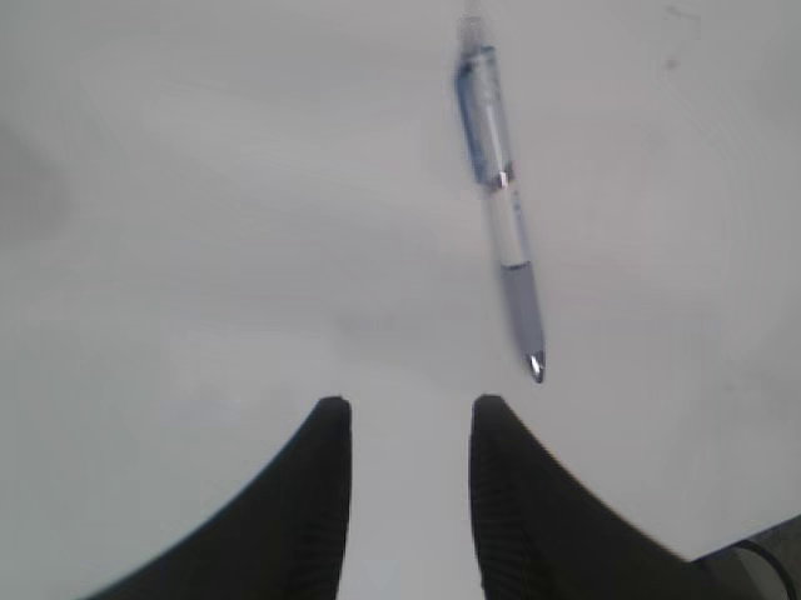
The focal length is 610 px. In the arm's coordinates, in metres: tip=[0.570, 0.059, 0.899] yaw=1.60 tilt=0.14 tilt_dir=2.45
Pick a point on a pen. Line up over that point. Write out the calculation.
Pen: at (477, 74)
Going straight down, the gripper lands at: (378, 271)
Offset right in the image: about 0.036 m
Offset up in the image: about 0.076 m
Image right, in the arm's axes = (cos(yaw), sin(yaw)) = (cos(1.60), sin(1.60)) = (-0.029, 1.000)
Image up, in the arm's axes = (-sin(yaw), cos(yaw)) = (-1.000, -0.029)
Move = offset right * image right + offset up * image up = 0.036 * (-0.029, 1.000) + 0.076 * (-1.000, -0.029) = (-0.077, 0.034) m
Target = tip + move = (0.570, 0.059) + (-0.077, 0.034) = (0.493, 0.093) m
Distance to move = sqrt((-0.077)^2 + 0.034^2) = 0.084 m
Lined up already (within 0.02 m)? 0.084 >= 0.02, so no
